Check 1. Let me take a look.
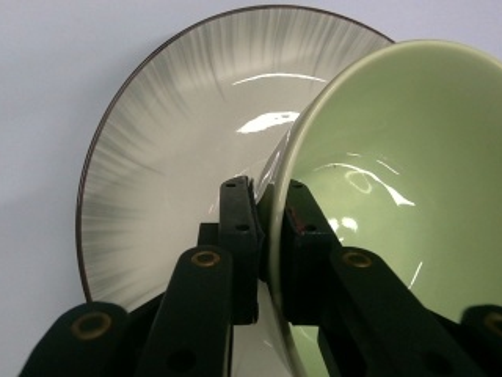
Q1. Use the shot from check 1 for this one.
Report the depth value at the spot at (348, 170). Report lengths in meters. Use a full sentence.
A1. The spot at (348, 170) sits 0.19 metres from the camera.

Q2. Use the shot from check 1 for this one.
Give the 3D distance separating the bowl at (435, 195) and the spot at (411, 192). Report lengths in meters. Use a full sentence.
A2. Measured point to point, the bowl at (435, 195) and the spot at (411, 192) are 0.01 metres apart.

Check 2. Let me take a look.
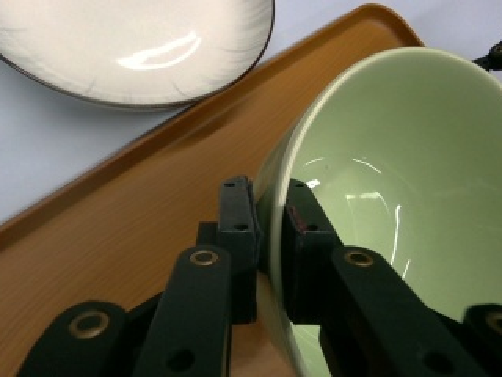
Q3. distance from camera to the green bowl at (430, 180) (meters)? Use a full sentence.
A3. Measured from the camera, the green bowl at (430, 180) is 0.19 metres away.

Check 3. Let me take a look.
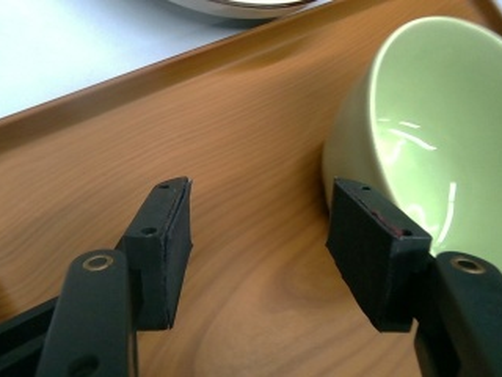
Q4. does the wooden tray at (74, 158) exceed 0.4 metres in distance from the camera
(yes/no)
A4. no

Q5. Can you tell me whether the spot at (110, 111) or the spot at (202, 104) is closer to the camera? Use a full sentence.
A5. Between the spot at (110, 111) and the spot at (202, 104), the one more in the foreground is the spot at (110, 111).

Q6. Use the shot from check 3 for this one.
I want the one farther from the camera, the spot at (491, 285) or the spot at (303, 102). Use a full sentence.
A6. Of the spot at (491, 285) and the spot at (303, 102), the one with the larger depth is the spot at (303, 102).

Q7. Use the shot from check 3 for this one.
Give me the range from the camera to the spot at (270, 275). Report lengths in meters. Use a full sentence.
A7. Seen from the camera, the spot at (270, 275) lies at a depth of 0.20 metres.

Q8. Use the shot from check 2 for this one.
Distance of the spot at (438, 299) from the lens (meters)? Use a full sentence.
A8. The camera's distance to the spot at (438, 299) comes out to 0.19 metres.

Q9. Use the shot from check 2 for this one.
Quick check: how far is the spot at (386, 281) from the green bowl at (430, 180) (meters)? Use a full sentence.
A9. The straight-line distance between the spot at (386, 281) and the green bowl at (430, 180) is 0.15 metres.

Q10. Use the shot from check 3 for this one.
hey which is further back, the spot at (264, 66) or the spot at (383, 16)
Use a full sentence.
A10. Of the spot at (264, 66) and the spot at (383, 16), the one sitting further away is the spot at (383, 16).

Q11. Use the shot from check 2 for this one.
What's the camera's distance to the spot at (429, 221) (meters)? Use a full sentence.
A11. Seen from the camera, the spot at (429, 221) lies at a depth of 0.20 metres.

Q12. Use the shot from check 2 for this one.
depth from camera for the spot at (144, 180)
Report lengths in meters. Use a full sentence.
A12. The spot at (144, 180) sits 0.22 metres from the camera.

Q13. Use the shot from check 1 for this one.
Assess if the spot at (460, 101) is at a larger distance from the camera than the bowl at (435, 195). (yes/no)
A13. no

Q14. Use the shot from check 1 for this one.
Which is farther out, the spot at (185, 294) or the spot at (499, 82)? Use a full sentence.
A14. In terms of distance to the camera, between the spot at (185, 294) and the spot at (499, 82) the larger belongs to the spot at (499, 82).

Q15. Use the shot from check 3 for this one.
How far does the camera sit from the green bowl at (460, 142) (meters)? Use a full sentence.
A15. The green bowl at (460, 142) sits 0.24 metres from the camera.

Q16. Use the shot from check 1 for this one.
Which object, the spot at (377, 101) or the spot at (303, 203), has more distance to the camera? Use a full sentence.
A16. Between the spot at (377, 101) and the spot at (303, 203), the more distant from the lens is the spot at (377, 101).

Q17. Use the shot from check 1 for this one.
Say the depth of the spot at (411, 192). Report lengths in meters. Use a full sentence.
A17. From where the picture was taken, the spot at (411, 192) is about 0.20 metres away.

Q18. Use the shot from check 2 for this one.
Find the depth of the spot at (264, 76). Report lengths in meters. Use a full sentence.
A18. The range from the camera to the spot at (264, 76) is 0.28 metres.

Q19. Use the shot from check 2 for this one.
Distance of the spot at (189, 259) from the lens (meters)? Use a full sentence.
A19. Measured from the camera, the spot at (189, 259) is 0.07 metres away.

